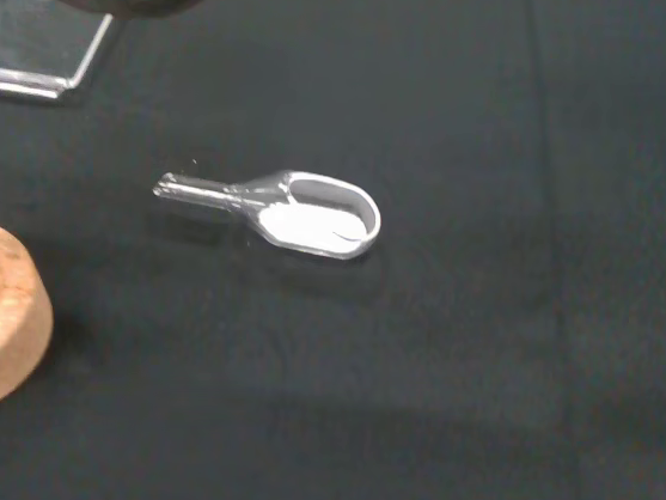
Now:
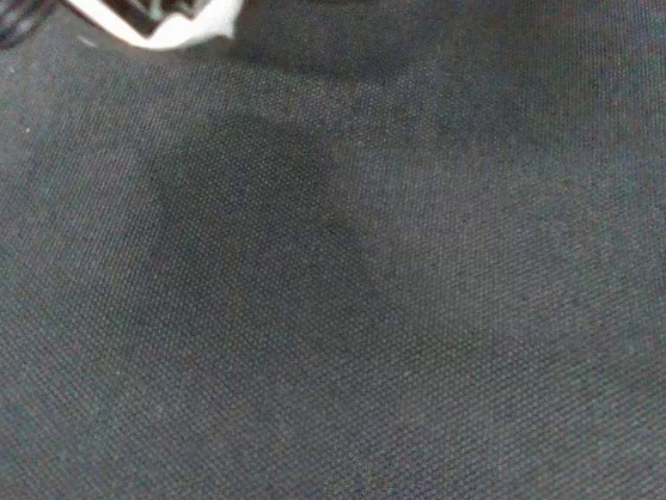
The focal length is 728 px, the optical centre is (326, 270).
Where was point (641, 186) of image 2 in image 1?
[466, 348]
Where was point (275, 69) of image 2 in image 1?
[319, 295]
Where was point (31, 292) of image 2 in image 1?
[233, 391]
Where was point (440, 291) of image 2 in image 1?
[389, 391]
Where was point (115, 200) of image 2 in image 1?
[260, 353]
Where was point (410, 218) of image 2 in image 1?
[377, 361]
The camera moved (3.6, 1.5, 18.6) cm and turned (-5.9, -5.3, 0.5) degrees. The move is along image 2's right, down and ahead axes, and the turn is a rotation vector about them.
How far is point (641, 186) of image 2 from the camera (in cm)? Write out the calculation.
Match in image 1: (466, 348)
Lens distortion: small
Corrected for the turn = (466, 348) rotated by (5.9, 5.3, -0.5) degrees = (537, 272)
Shift in x = 537 − 641 = -104 px
Pixels from centre = 537 − 326 = 211 px
Depth = (focal length × move right − pixels from centre × move ahead) ÷ shift = (728 × 3.6 − 211 × 18.6) ÷ (-104) = (2620.8 − 3924.6) ÷ (-104) = -1303.8 ÷ (-104) = 12.5 cm
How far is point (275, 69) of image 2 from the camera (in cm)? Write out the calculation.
Match in image 1: (319, 295)
Lens distortion: small
Corrected for the turn = (319, 295) rotated by (5.9, 5.3, -0.5) degrees = (386, 220)
Shift in y = 220 − 69 = 151 px
Pixels from centre = 220 − 270 = -50 px
Depth = (focal length × move down − pixels from centre × move ahead) ÷ shift = (728 × 1.5 − (-50) × 18.6) ÷ 151 = (1092 − (-930)) ÷ 151 = 2022 ÷ 151 = 13.4 cm
